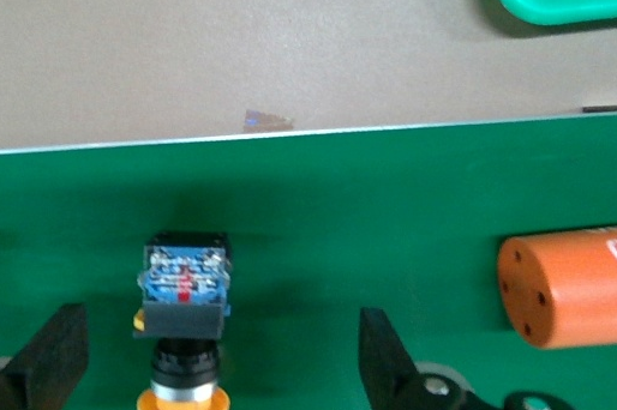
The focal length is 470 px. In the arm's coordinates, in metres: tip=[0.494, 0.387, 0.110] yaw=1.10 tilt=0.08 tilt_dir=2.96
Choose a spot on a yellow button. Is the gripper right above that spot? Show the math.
Yellow button: pixel (181, 341)
Where the gripper would land: (230, 299)
Gap right in the picture ≈ -0.020 m
Gap up in the picture ≈ -0.018 m
Picture right, in the arm's axes = (cos(yaw), sin(yaw)) = (cos(1.10), sin(1.10)) = (0.454, 0.891)
Picture up, in the arm's axes = (-sin(yaw), cos(yaw)) = (-0.891, 0.454)
Move = gap right × picture right + gap up × picture up = -0.020 × (0.454, 0.891) + (-0.018) × (-0.891, 0.454) = (0.007, -0.026) m
Goal = tip + move = (0.494, 0.387) + (0.007, -0.026) = (0.501, 0.361) m
Distance to move = √(0.007² + (-0.026)²) = 0.027 m
Lined up (within 0.02 m)? 0.027 ≥ 0.02, so no
